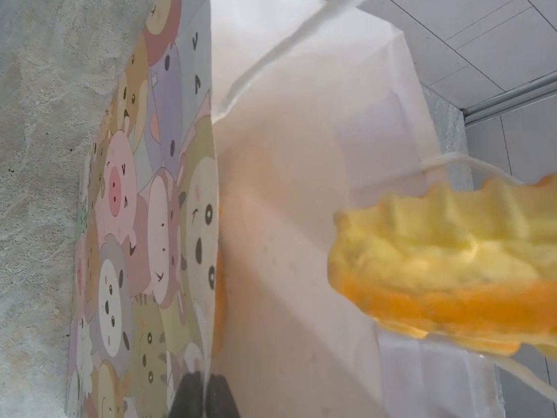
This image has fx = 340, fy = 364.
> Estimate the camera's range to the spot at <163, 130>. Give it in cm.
10.9 centimeters
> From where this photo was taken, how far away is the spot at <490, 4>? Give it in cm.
69.3 centimeters
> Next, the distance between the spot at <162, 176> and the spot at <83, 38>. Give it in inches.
12.8 inches
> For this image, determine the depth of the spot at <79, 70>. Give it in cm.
31.9 centimeters
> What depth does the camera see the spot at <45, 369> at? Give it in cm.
26.0 centimeters
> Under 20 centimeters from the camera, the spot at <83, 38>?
no
